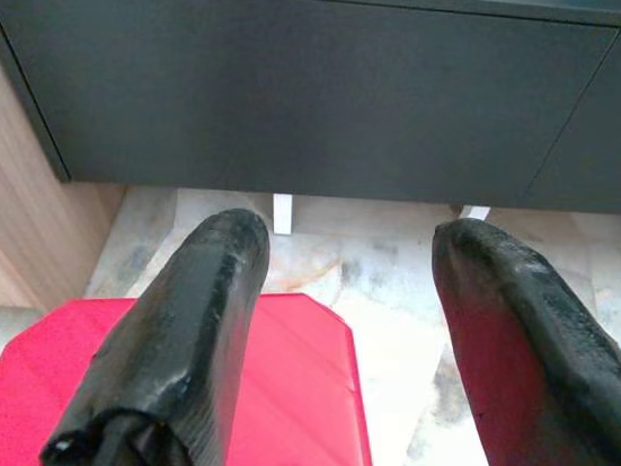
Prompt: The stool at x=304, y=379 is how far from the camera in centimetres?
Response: 33.8

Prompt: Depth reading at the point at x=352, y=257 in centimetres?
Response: 100.4

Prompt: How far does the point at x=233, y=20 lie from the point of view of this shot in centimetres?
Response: 56.1

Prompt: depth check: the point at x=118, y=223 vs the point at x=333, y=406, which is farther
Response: point at x=118, y=223

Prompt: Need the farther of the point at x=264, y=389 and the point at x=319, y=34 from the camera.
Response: point at x=319, y=34

